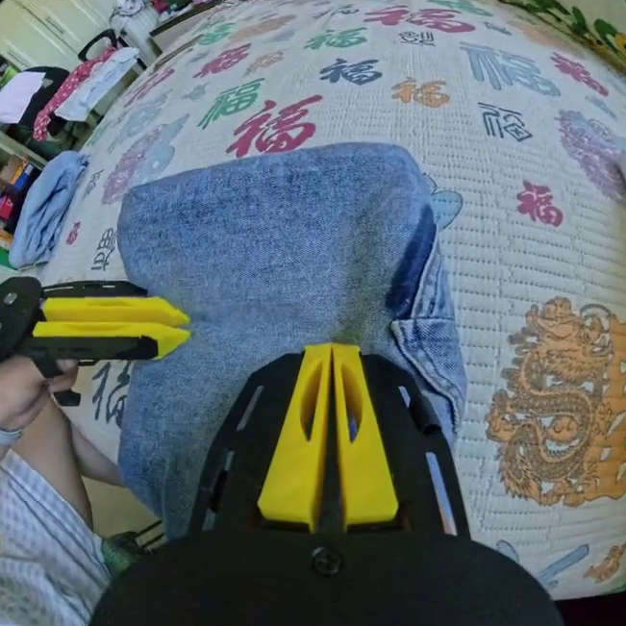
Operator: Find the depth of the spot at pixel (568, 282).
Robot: 18.3 cm
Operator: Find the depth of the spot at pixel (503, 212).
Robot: 21.7 cm
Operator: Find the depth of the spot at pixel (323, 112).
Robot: 31.0 cm
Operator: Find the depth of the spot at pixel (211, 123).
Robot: 38.1 cm
